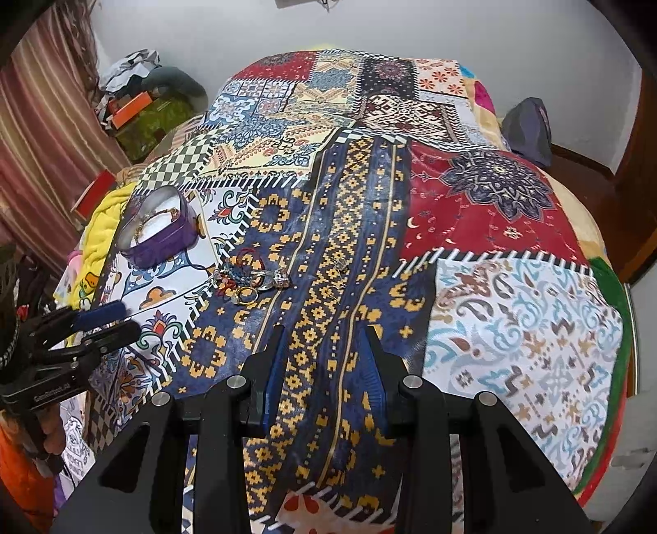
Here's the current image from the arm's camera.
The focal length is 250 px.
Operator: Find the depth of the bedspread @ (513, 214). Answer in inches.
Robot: 5.8 inches
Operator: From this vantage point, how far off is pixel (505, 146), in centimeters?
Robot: 40.2 centimeters
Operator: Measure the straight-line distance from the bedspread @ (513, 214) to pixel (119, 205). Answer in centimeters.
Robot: 70.3 centimeters
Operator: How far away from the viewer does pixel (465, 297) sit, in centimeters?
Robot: 11.3 centimeters
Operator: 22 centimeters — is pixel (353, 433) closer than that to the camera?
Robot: yes
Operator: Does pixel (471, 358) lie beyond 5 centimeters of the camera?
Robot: yes
